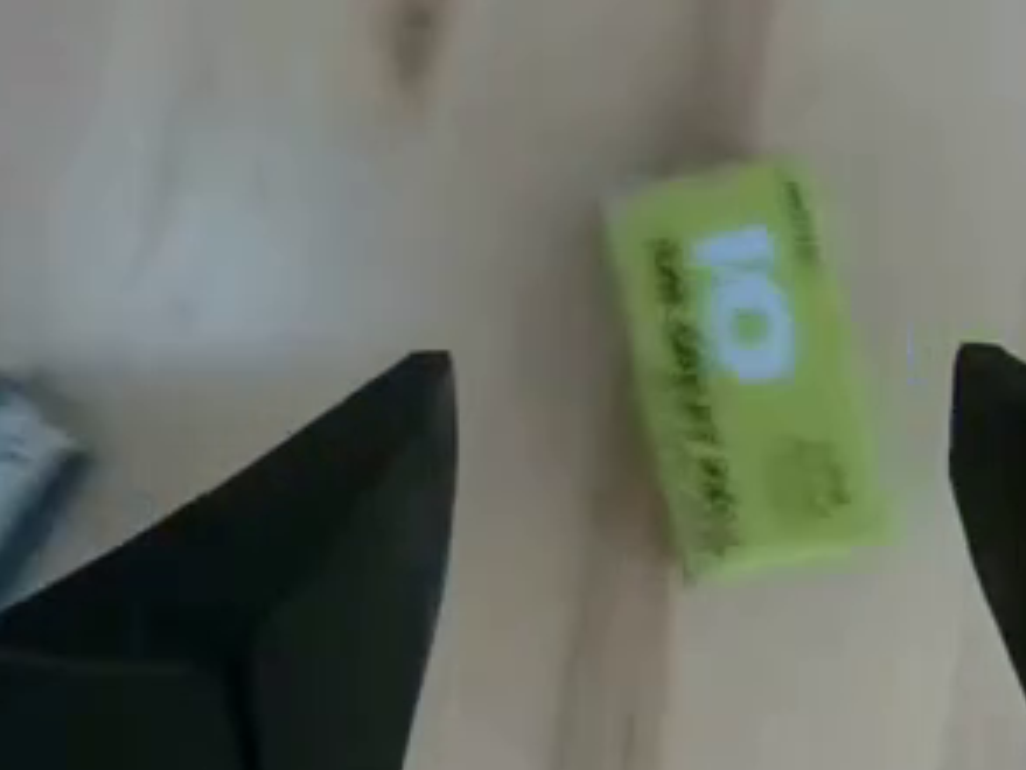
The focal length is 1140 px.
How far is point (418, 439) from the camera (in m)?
0.088
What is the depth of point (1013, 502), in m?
0.092
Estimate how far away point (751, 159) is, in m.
0.154
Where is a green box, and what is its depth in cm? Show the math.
Position in the image: (744, 414)
Edge pixels: (704, 169), (784, 563)
Size in pixels = √((784 − 704)² + (563 − 169)²) = 402 px
Real size ≈ 5.0 cm
Distance from the camera = focal length × real size / size in pixels = 1140 × 5.0 / 402 = 14.2 cm
